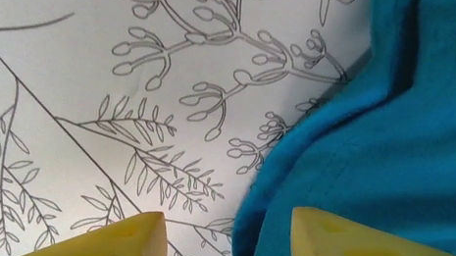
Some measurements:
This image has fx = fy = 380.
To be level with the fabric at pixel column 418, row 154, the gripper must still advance 38 millimeters.
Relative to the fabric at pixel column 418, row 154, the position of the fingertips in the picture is lower.
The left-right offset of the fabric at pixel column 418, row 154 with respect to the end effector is 65 millimeters to the right.
